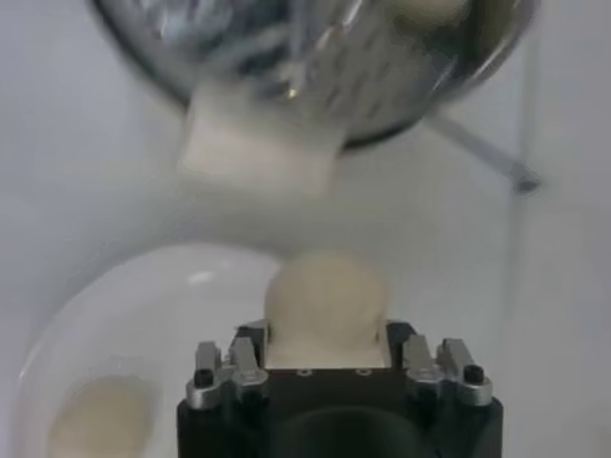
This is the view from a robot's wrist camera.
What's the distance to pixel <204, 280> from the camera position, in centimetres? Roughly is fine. 39 cm
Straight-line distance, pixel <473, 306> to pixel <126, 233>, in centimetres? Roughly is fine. 38 cm
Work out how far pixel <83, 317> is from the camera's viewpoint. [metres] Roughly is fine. 0.35 m
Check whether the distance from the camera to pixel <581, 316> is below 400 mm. No
